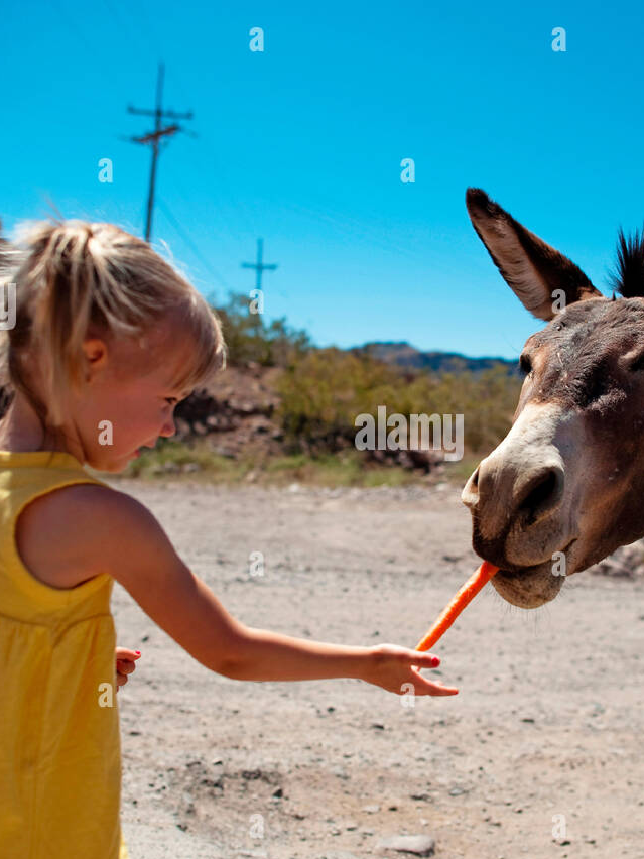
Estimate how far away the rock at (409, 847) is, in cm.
377.4
